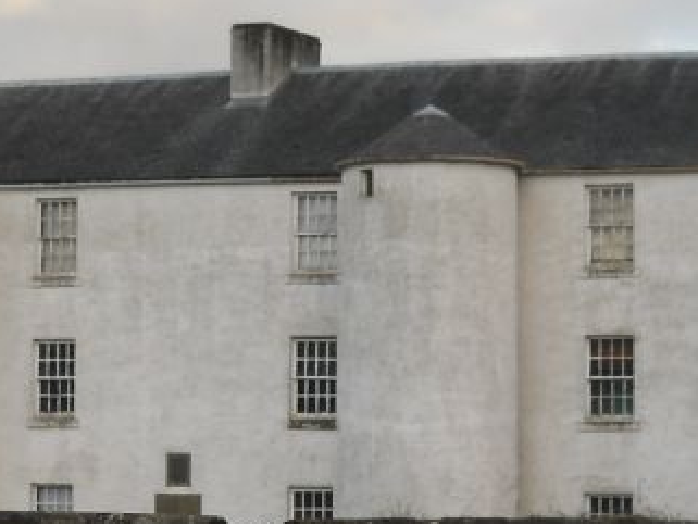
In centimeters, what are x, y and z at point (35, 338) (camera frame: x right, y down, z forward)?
(-622, 152, 4890)

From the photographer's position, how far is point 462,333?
44.1 meters

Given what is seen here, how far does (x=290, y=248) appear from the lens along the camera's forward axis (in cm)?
4686

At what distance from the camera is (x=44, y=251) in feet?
161

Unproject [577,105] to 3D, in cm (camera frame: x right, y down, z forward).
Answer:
(438, -300, 4709)

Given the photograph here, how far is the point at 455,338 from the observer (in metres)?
44.0

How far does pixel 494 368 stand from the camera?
146 ft

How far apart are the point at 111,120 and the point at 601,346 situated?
1198 centimetres

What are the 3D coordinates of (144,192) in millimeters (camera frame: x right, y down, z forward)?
(-4003, -1360, 48280)

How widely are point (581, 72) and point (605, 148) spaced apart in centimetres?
295

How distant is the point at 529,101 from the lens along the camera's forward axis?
1881 inches

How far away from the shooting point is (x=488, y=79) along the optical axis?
48870mm

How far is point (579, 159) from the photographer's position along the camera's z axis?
150 ft

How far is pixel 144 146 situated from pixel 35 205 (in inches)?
97.2

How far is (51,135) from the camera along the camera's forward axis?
5088 cm

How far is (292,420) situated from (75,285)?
547 centimetres

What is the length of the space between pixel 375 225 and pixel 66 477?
8.54 meters

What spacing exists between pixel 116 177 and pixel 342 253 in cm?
576
